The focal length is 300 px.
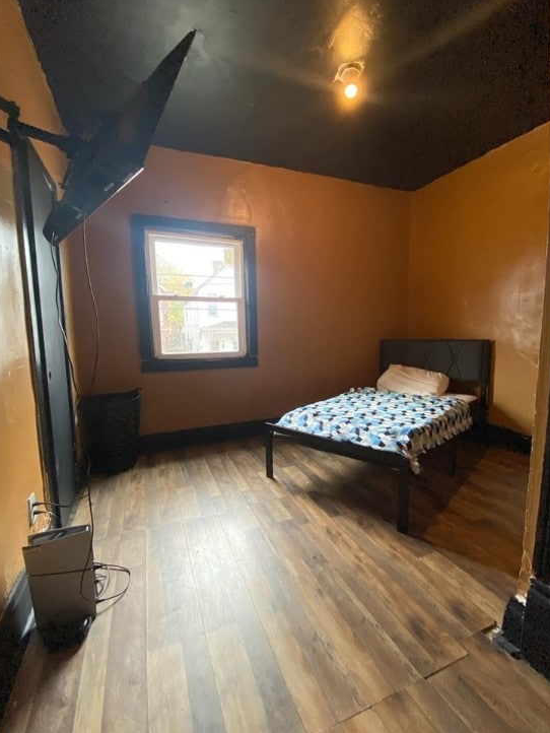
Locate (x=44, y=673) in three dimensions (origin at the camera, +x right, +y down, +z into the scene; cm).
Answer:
(-78, 104, 100)

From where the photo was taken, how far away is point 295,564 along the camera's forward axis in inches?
57.7

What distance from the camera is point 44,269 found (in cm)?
165

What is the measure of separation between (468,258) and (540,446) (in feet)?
9.12

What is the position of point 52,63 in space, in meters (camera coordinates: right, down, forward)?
(-1.35, -1.84, 1.83)

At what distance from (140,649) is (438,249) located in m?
4.14

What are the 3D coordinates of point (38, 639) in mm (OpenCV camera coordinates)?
(-899, 1033, 1119)

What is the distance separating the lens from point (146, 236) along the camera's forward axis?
2.81 meters

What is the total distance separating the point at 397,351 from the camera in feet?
12.1

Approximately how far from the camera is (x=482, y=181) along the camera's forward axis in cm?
302

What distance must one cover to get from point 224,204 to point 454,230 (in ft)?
8.10

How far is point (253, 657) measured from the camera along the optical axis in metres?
1.05

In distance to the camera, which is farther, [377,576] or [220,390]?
[220,390]

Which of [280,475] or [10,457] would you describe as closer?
[10,457]

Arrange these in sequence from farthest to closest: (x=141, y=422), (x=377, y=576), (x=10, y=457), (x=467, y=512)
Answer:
(x=141, y=422)
(x=467, y=512)
(x=377, y=576)
(x=10, y=457)

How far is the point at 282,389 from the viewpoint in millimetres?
3427

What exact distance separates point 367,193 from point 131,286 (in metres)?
2.88

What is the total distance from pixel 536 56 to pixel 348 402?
2559 mm

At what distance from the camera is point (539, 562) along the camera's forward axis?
1.03m

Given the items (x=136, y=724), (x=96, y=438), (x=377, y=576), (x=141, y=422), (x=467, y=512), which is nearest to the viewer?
(x=136, y=724)

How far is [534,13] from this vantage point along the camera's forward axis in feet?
5.37

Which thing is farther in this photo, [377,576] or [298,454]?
[298,454]

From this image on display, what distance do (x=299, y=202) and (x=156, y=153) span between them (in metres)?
1.47
